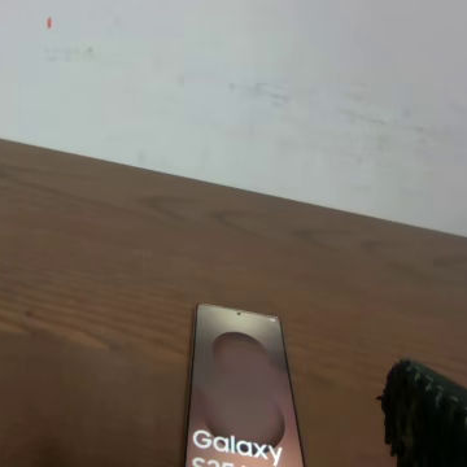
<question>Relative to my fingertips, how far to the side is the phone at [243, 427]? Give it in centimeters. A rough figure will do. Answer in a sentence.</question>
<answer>With respect to the gripper tips, the lateral displacement of the phone at [243, 427] is 4 cm right.</answer>
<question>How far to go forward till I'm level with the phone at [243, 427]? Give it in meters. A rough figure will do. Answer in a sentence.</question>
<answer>Only counting the approach direction, the phone at [243, 427] is forward of the fingertip plane by 0.12 m.</answer>
